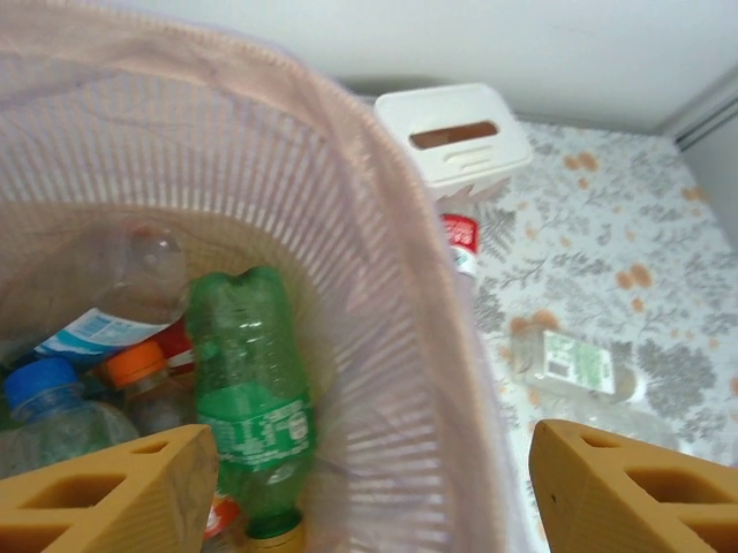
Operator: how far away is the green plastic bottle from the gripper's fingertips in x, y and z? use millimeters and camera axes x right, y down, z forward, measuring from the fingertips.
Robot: (-60, 25, 141)
